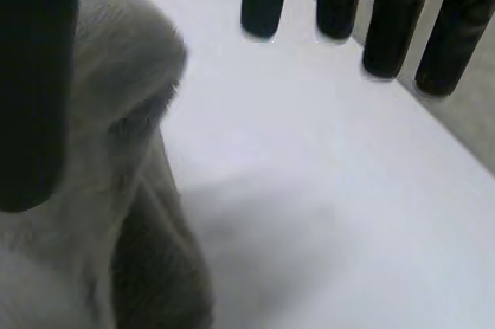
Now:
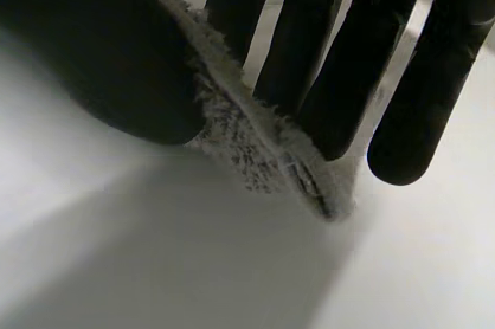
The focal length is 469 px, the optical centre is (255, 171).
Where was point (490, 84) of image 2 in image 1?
out of view
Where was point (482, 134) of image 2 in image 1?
out of view
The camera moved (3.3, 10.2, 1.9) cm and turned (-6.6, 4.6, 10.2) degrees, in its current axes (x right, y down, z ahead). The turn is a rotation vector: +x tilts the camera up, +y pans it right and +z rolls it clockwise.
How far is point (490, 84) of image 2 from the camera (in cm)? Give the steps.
Same point in image 1: out of view, so can't triangulate
Depth by eye ≈ 51.8 cm
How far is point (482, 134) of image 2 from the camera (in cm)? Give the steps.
Same point in image 1: out of view, so can't triangulate
Depth by eye ≈ 45.5 cm
